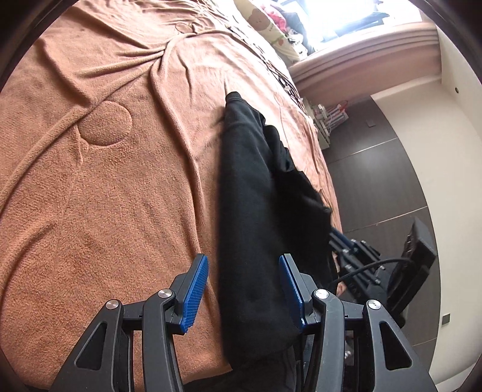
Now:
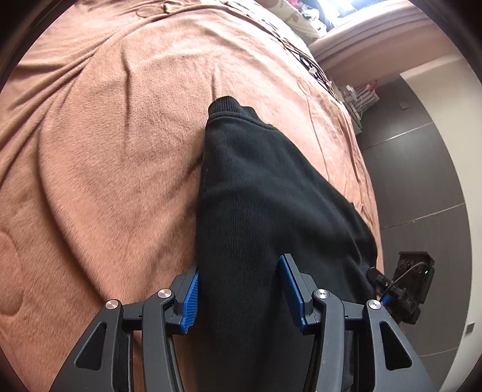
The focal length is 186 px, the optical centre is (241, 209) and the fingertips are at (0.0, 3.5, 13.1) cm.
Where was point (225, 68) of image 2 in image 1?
[230, 79]
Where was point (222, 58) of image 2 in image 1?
[228, 72]
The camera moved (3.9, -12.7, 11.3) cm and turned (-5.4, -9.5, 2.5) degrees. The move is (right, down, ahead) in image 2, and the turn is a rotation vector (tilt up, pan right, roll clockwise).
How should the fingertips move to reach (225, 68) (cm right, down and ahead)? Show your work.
Same point in image 1: (230, 79)
Lens distortion: large, but it mostly cancels out here
Without the rotation = (230, 79) rotated by (5.4, 9.5, -2.5) degrees = (255, 51)
Shift in x = 255 - 225 = 30 px
Pixels from centre = 255 - 241 = 14 px
Depth = (focal length * move right - pixels from centre * move ahead) / shift = (186 * 3.9 - 14 * 11.3) / 30 = (725.4 - 158.2) / 30 = 567.2 / 30 = 18.9 cm
Right of the camera ≈ -2.1 cm
Down from the camera ≈ -18.4 cm
From the fingertips = (right, down, depth) - fingertips = (-2.1, -18.4, 18.9) - (0.0, 3.5, 13.1) = (-2.1, -21.9, 5.8) cm
Between the fingers? no
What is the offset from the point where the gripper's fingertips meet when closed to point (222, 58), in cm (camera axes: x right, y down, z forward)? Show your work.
Same point in image 1: (228, 72)
Lens distortion: large, but it mostly cancels out here
Without the rotation = (228, 72) rotated by (5.4, 9.5, -2.5) degrees = (252, 43)
Shift in x = 252 - 222 = 30 px
Pixels from centre = 252 - 241 = 11 px
Depth = (focal length * move right - pixels from centre * move ahead) / shift = (186 * 3.9 - 11 * 11.3) / 30 = (725.4 - 124.3) / 30 = 601.1 / 30 = 20.0 cm
Right of the camera ≈ -2.8 cm
Down from the camera ≈ -21.7 cm
From the fingertips = (right, down, depth) - fingertips = (-2.8, -21.7, 20.0) - (0.0, 3.5, 13.1) = (-2.8, -25.2, 6.9) cm
Between the fingers? no
